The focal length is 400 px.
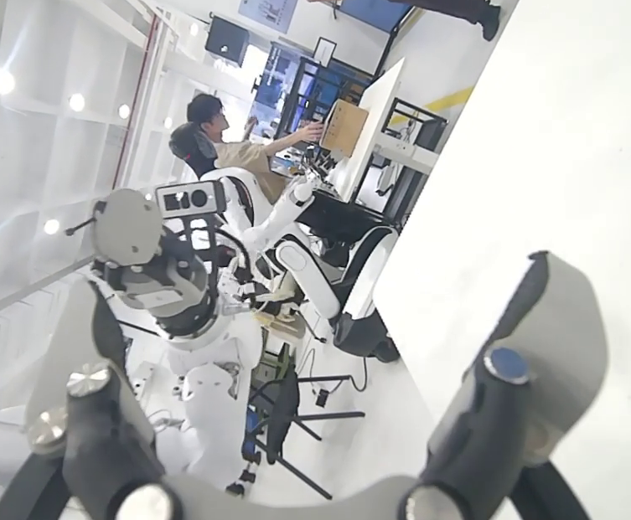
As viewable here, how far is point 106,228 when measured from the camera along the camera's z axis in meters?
0.264

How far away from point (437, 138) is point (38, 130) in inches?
144.54

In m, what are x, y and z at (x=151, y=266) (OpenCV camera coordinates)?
(-0.126, 0.005, 0.292)

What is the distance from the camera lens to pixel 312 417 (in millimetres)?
2488

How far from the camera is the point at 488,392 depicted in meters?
0.072

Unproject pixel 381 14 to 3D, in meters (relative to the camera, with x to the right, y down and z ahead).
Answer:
(0.756, -2.733, 4.236)

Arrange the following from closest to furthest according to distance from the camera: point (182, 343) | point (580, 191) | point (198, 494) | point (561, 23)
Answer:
point (198, 494) < point (580, 191) < point (182, 343) < point (561, 23)

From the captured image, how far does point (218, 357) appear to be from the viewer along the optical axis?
1.337 ft

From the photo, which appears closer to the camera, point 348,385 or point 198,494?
point 198,494

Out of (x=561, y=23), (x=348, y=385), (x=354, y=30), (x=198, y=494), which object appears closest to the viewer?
(x=198, y=494)

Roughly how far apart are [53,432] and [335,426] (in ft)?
9.473

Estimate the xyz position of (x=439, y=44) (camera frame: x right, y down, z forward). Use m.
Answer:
(0.973, -1.668, 2.963)

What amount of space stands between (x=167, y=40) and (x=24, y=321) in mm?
3686

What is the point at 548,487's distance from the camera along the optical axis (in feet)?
0.265

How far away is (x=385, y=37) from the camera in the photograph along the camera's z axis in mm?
4419

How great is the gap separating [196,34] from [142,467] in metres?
5.734

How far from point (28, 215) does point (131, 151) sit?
4.969ft

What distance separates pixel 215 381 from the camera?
0.427 m

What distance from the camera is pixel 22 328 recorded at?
4.000m

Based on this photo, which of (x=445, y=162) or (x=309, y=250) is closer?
(x=445, y=162)

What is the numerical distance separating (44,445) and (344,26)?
507.2 centimetres

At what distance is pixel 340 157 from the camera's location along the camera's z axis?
1.862m
